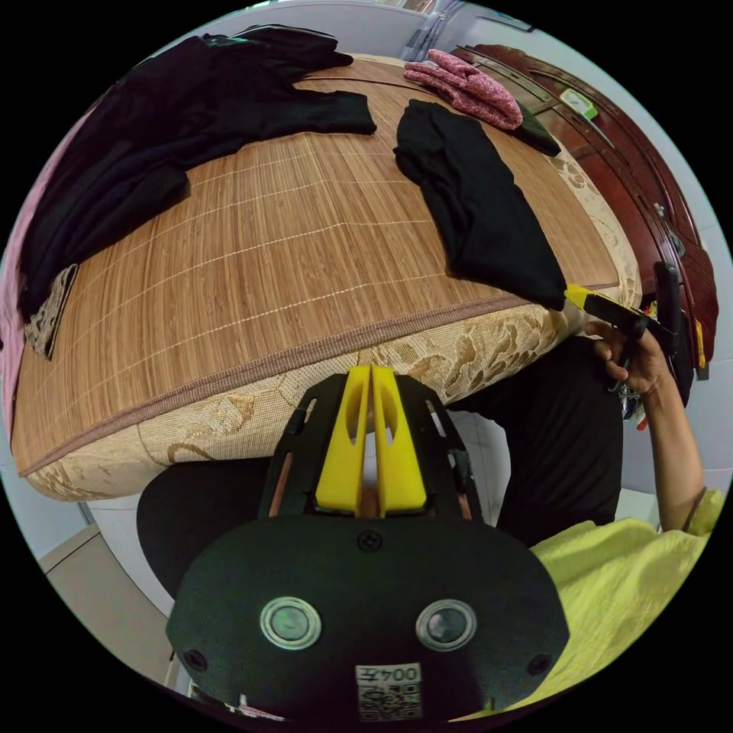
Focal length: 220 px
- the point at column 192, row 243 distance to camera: 6.6 inches.
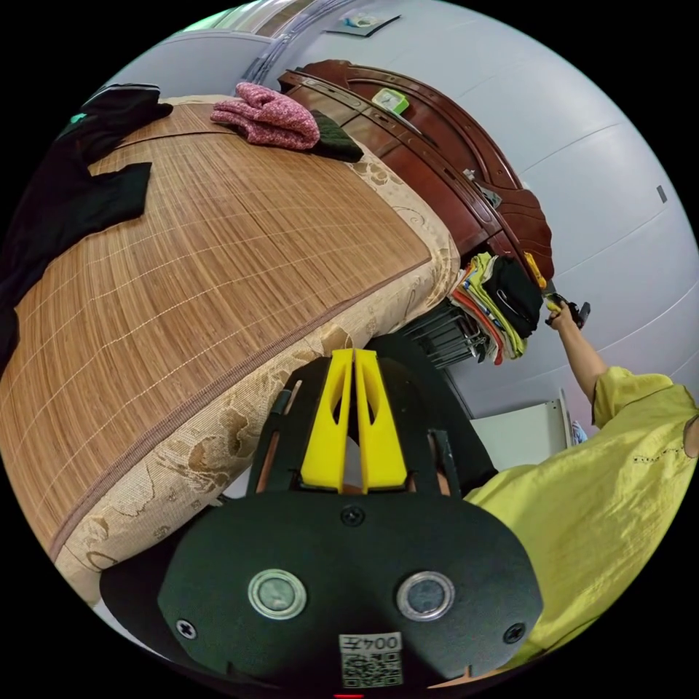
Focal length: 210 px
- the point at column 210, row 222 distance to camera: 11.0 inches.
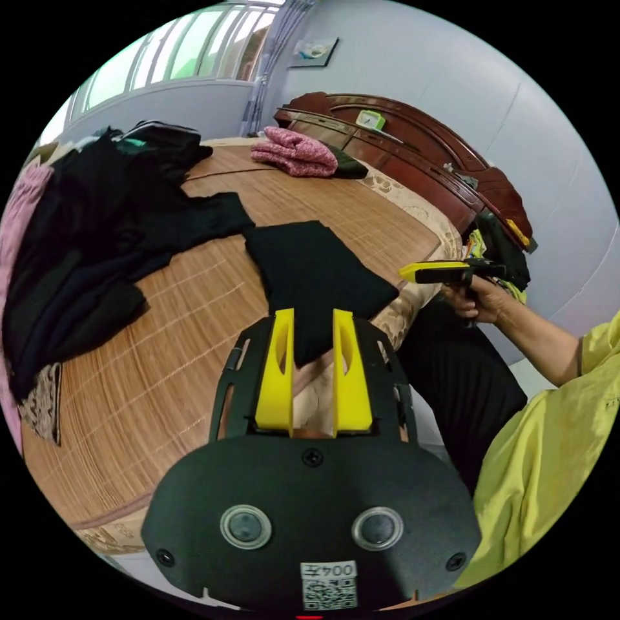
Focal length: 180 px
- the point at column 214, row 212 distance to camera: 16.5 inches.
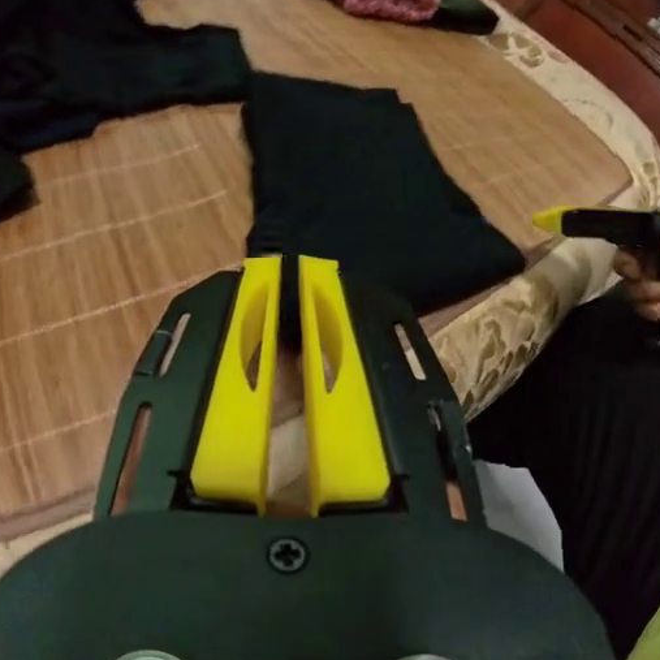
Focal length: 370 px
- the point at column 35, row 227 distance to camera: 10.0 inches.
